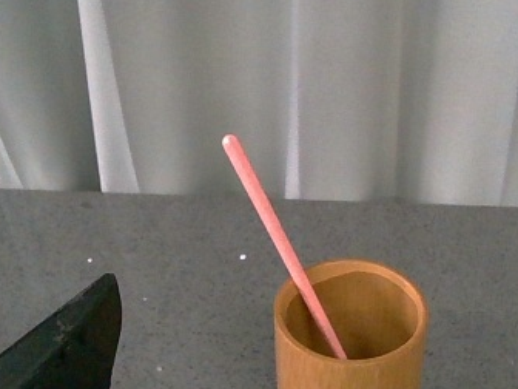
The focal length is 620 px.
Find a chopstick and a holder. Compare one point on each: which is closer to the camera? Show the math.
Chopstick: at (281, 241), depth ≈ 33.5 cm
Holder: at (349, 386), depth ≈ 29.8 cm
Comparison: 29.8 < 33.5
Closer to the camera: holder
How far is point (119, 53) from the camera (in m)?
0.565
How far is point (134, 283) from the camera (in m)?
0.536
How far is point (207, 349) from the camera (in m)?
0.470
